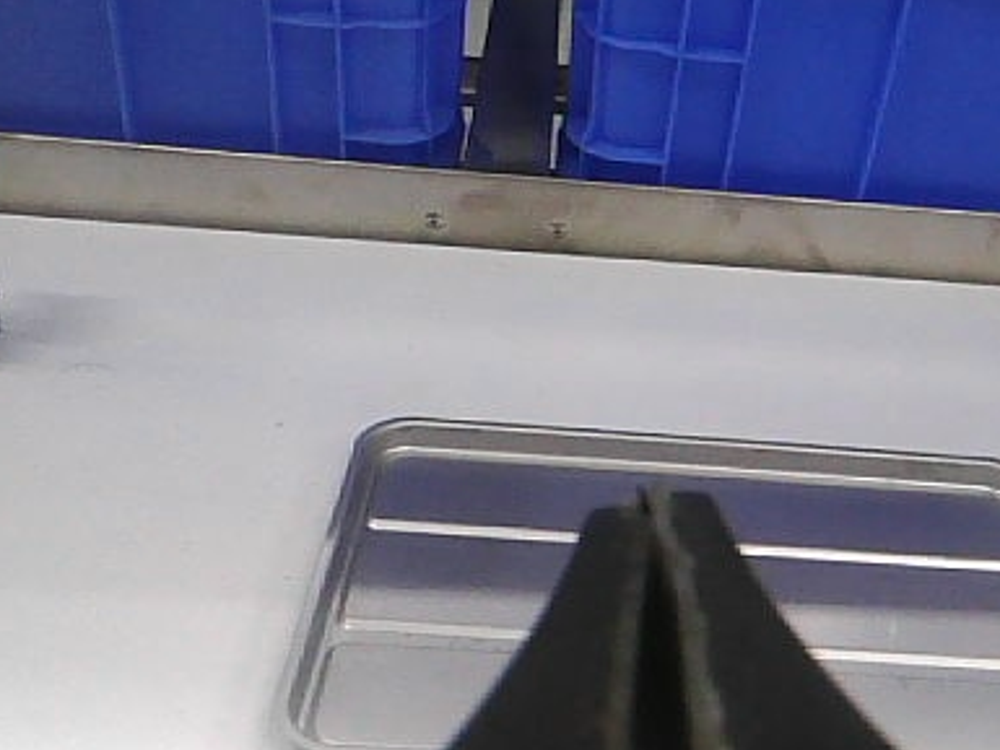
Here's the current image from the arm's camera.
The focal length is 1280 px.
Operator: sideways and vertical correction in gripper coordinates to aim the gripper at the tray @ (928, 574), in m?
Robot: right 0.090 metres, down 0.169 metres
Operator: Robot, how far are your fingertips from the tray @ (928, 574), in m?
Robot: 0.313 metres
